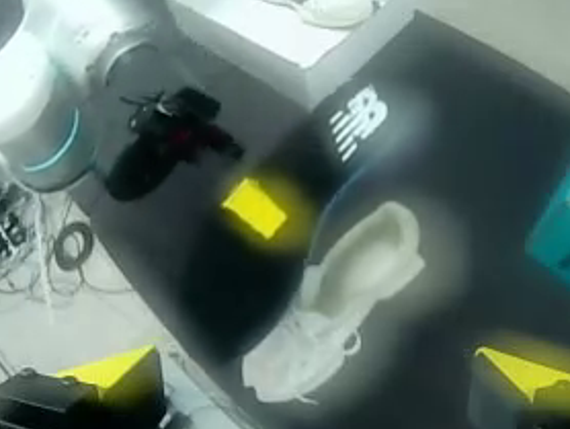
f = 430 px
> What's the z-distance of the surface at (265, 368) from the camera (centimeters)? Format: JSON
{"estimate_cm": 48.3}
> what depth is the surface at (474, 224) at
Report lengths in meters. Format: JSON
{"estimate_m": 0.558}
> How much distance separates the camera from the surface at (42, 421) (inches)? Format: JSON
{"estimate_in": 2.6}
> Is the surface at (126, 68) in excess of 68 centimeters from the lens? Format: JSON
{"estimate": false}
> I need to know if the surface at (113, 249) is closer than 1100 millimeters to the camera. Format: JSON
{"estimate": true}
